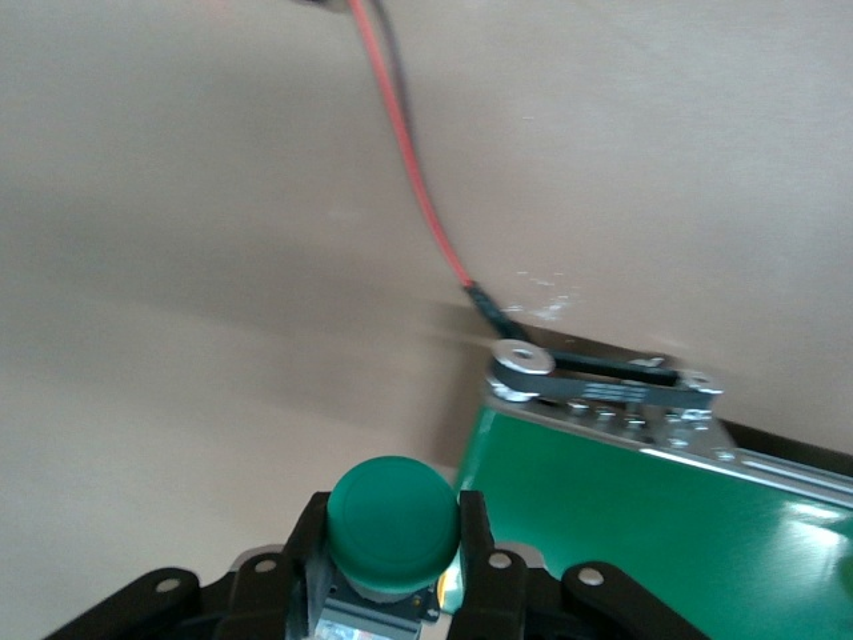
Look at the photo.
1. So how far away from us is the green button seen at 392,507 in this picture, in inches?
6 in
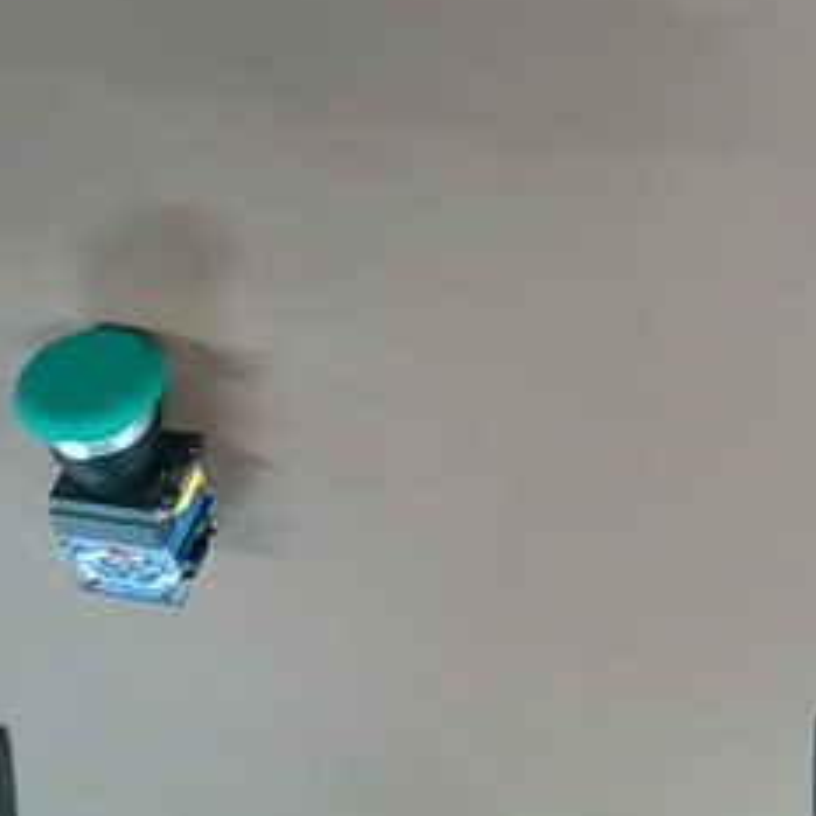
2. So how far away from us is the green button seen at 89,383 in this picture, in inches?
14 in
